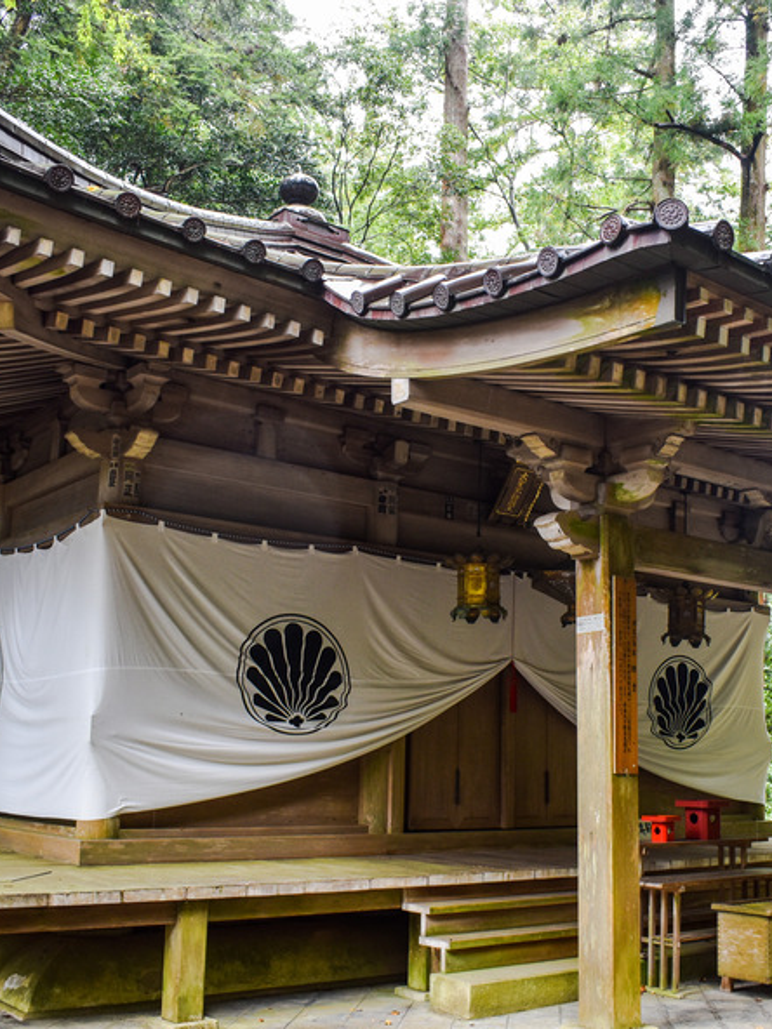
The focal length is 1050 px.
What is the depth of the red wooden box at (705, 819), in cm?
703.5
